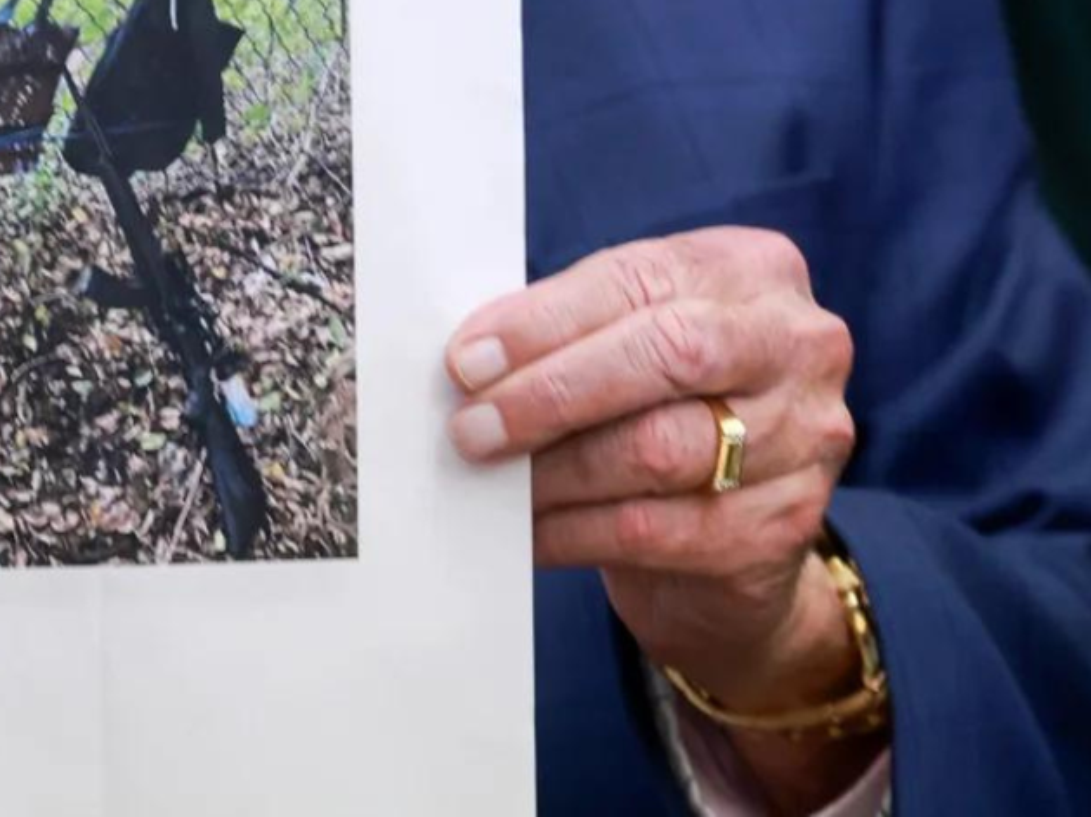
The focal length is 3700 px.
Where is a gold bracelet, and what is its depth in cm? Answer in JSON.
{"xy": [835, 712], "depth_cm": 95.1}
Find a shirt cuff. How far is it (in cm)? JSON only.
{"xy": [732, 777], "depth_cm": 98.5}
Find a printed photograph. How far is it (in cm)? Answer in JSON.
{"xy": [49, 202], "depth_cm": 88.8}
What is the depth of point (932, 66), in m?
1.072
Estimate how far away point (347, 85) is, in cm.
89.1
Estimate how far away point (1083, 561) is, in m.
1.015
